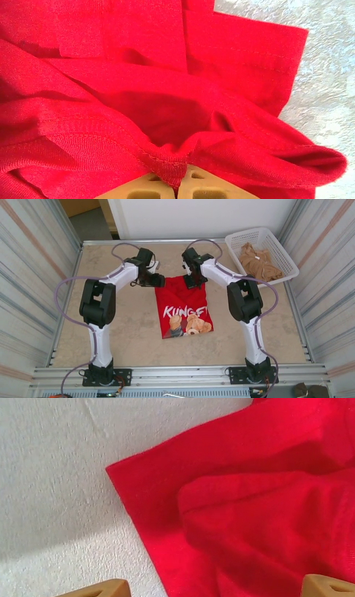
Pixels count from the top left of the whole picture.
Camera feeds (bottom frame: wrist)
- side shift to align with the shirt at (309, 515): right 3.6 cm
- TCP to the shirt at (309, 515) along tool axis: 2.2 cm
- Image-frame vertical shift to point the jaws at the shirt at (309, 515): up
